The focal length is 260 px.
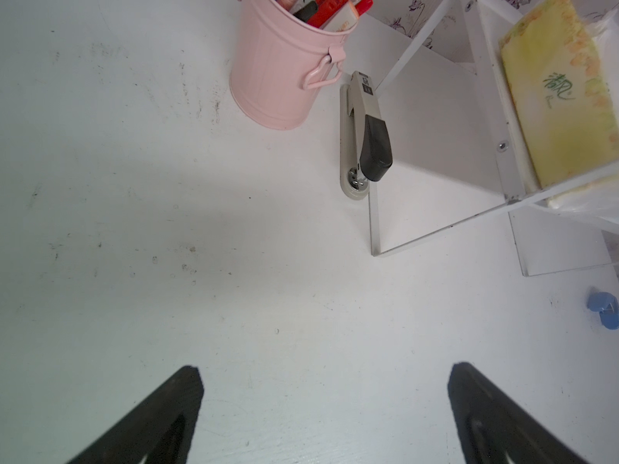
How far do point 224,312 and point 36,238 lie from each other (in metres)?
0.134

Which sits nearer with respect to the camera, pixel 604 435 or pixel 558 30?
pixel 558 30

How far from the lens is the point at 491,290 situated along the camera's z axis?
35.0 centimetres

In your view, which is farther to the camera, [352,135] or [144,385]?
[352,135]

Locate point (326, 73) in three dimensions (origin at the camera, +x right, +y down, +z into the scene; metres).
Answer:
(0.016, -0.132, 0.230)

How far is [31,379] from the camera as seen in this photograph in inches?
6.90

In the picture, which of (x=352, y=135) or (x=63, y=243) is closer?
(x=63, y=243)

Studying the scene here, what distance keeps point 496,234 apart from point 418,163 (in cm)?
16.8

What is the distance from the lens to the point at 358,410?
240 millimetres

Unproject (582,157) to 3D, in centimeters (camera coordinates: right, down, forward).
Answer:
(15.0, -3.8, 13.2)

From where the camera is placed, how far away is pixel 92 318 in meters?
0.193

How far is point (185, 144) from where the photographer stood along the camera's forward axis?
250 mm

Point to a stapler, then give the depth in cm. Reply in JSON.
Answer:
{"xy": [364, 132], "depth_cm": 27.5}

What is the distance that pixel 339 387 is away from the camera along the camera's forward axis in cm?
24.0

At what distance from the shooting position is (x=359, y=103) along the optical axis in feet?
0.979

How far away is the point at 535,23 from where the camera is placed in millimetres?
158

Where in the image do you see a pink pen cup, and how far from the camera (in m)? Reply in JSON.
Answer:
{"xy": [278, 76], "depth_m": 0.229}

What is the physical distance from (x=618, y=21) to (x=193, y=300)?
0.368 m

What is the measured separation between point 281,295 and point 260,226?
0.210ft
